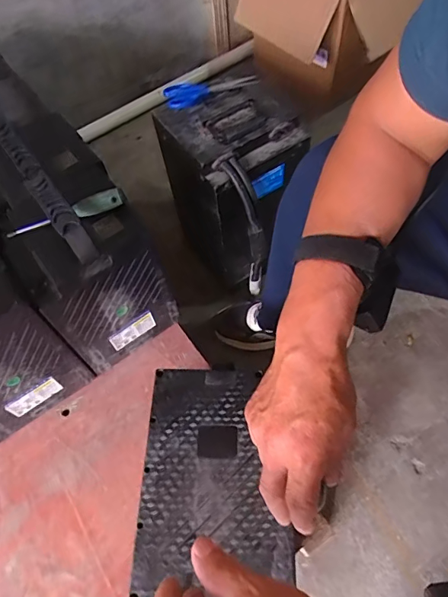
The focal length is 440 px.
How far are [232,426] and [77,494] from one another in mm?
292

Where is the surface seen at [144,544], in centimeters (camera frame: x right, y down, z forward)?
(-8.8, 27.2, 48.0)

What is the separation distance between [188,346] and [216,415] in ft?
0.750

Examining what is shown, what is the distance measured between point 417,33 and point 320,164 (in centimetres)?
19.3

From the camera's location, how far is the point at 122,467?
2.170 feet

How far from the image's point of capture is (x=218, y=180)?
0.669 m

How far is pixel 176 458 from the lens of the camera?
526 millimetres

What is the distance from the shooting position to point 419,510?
2.320ft

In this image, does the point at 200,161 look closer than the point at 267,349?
Yes

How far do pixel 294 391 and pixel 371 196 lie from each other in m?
0.172

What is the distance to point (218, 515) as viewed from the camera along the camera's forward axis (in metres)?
0.490

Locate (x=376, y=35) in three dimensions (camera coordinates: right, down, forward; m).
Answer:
(0.351, -0.608, 1.005)

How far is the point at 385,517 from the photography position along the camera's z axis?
710mm

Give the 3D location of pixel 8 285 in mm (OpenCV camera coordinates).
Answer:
(-271, -16, 546)

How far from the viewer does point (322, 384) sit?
335 millimetres

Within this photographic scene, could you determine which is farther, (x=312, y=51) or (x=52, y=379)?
(x=312, y=51)

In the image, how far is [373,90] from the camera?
351 mm

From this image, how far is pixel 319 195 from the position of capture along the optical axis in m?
0.389

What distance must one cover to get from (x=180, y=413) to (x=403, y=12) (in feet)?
3.480

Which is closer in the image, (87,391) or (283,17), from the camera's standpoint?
(87,391)

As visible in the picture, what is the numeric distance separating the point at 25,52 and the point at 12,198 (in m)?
0.508

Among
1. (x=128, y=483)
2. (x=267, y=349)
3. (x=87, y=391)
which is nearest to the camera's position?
(x=128, y=483)

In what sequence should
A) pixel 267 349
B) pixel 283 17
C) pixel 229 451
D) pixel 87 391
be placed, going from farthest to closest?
pixel 283 17 > pixel 267 349 > pixel 87 391 > pixel 229 451
